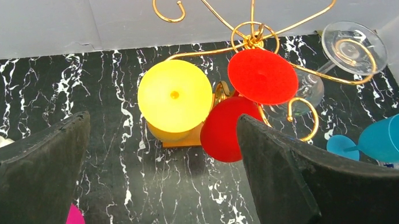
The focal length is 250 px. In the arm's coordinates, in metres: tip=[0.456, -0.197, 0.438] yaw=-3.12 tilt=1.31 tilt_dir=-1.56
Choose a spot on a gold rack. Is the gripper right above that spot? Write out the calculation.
Gold rack: at (253, 35)
Where the gripper would land: (153, 179)
Gap right in the image ≈ 0.107 m
Gap up in the image ≈ 0.128 m
Image right, in the arm's axes = (cos(yaw), sin(yaw)) = (cos(-3.12), sin(-3.12)) = (-1.000, -0.022)
Image up, in the arm's axes = (-sin(yaw), cos(yaw)) = (0.022, -1.000)
Move = gap right × image right + gap up × image up = 0.107 × (-1.000, -0.022) + 0.128 × (0.022, -1.000) = (-0.104, -0.130) m
Target = tip + move = (0.456, -0.197) + (-0.104, -0.130) = (0.352, -0.327) m
Length of the move = √((-0.104)² + (-0.130)²) = 0.166 m
Lined up (within 0.02 m)? 0.166 ≥ 0.02, so no
